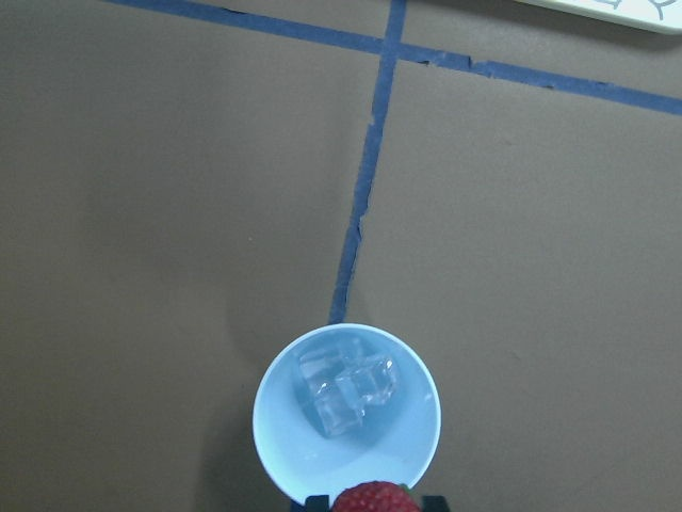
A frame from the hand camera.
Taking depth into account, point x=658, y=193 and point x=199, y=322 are 281 mm apart.
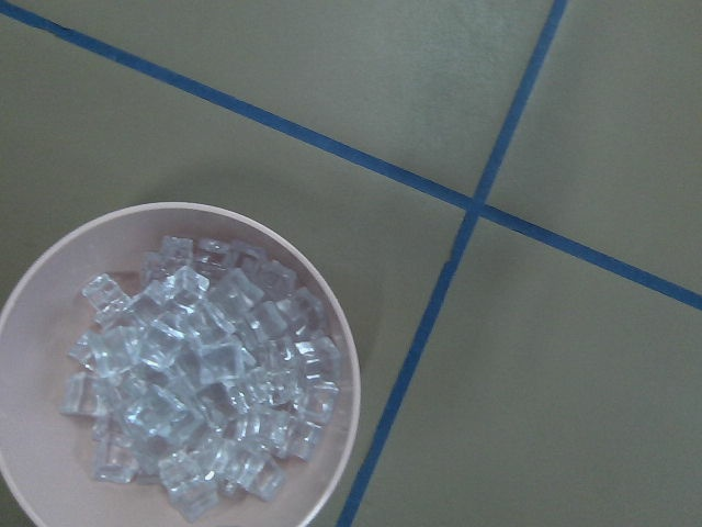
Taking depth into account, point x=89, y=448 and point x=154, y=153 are 207 mm apart.
